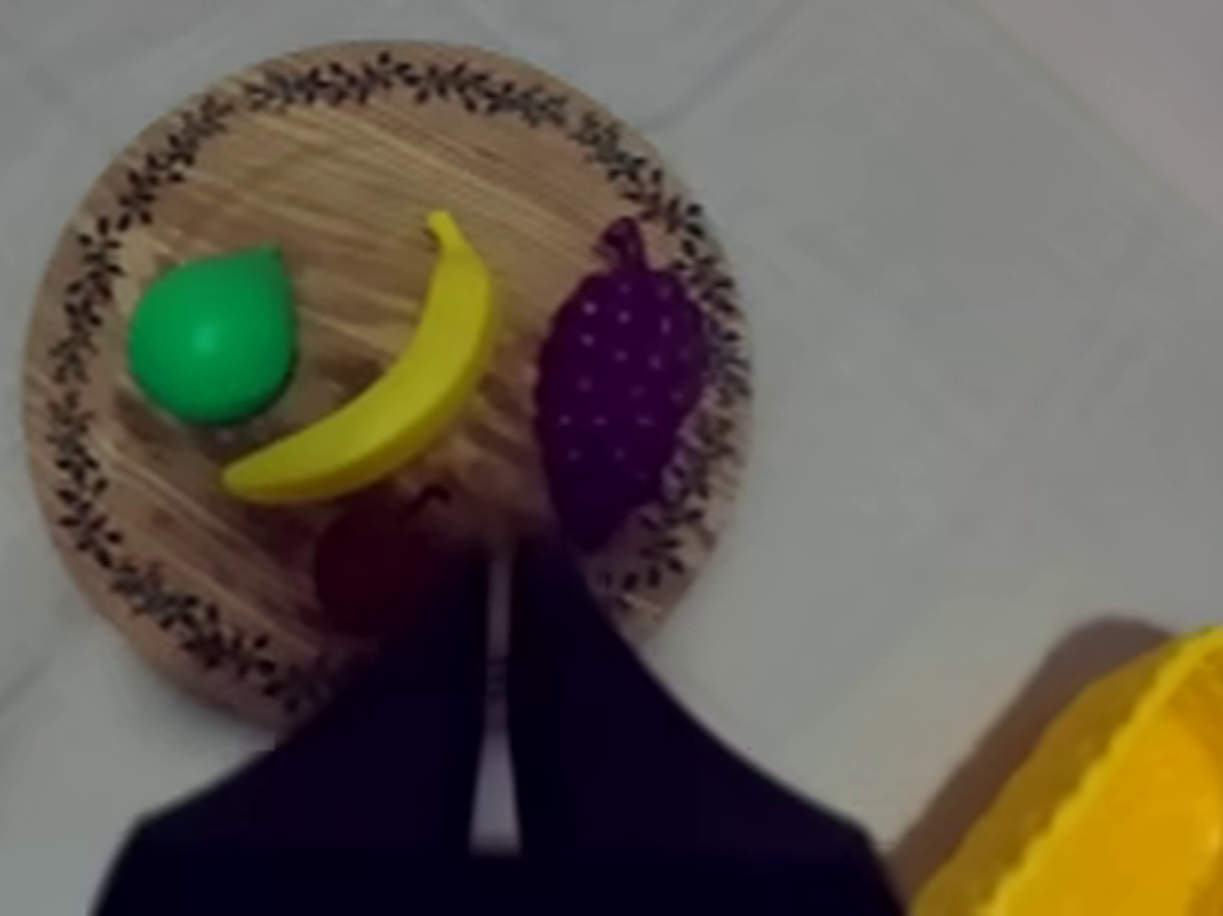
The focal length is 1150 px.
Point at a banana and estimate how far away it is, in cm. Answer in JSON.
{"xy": [426, 397], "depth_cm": 43.8}
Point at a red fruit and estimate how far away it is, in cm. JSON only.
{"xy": [385, 559], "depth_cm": 41.6}
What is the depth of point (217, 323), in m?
0.425
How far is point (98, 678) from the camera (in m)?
0.425
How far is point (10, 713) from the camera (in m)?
0.416
